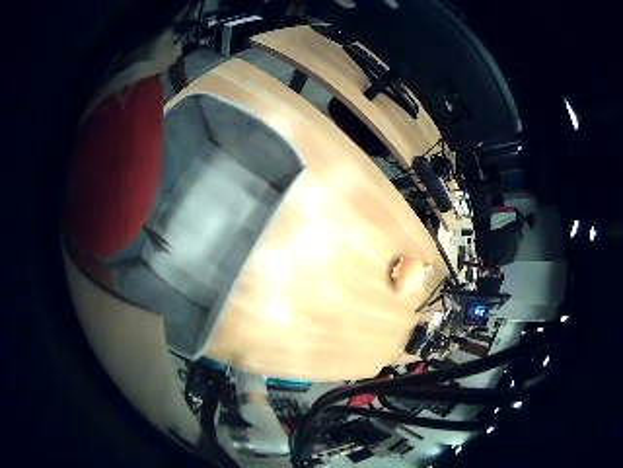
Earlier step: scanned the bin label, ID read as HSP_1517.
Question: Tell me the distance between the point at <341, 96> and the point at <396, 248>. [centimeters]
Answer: 55.1 cm

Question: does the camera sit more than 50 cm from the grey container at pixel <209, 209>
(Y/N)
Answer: N

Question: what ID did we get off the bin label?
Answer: HSP_1517

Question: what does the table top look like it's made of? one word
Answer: Wood

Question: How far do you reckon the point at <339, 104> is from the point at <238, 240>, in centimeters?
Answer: 85.8 cm

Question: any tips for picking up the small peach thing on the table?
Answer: Come down from above and close gently around its sides, since it's small and could get knocked away.

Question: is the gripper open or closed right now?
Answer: Can't tell, the jaws aren't clearly visible in this view.

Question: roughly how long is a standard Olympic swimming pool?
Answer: 50 metres

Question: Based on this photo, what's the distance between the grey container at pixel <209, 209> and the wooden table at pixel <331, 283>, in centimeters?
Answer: 34.7 cm

